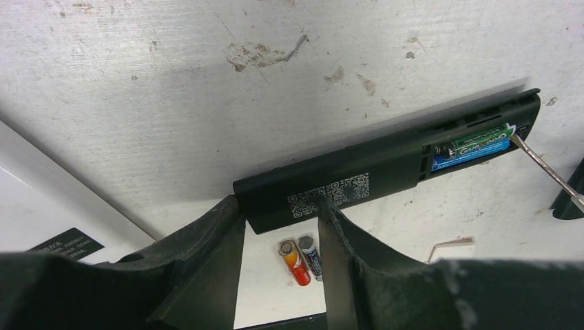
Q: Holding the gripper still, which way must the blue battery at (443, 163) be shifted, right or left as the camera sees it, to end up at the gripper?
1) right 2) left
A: 2
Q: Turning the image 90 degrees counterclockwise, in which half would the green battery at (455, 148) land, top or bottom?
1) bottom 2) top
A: 2
